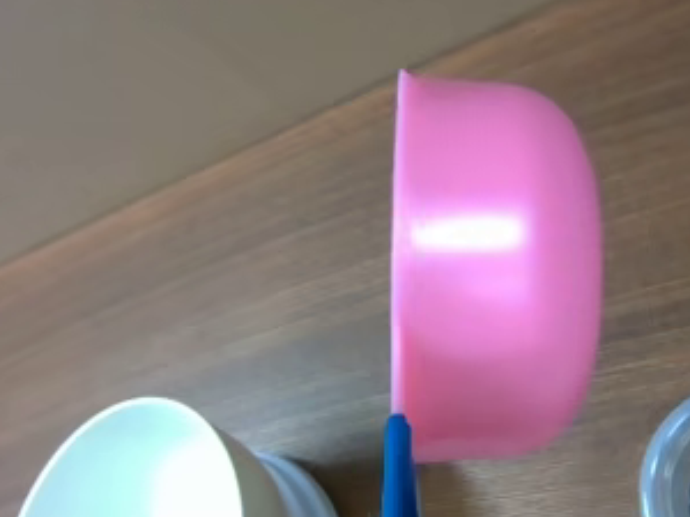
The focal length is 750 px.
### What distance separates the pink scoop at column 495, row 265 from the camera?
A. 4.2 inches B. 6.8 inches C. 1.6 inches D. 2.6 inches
A

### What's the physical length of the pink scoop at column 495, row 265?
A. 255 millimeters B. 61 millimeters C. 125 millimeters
B

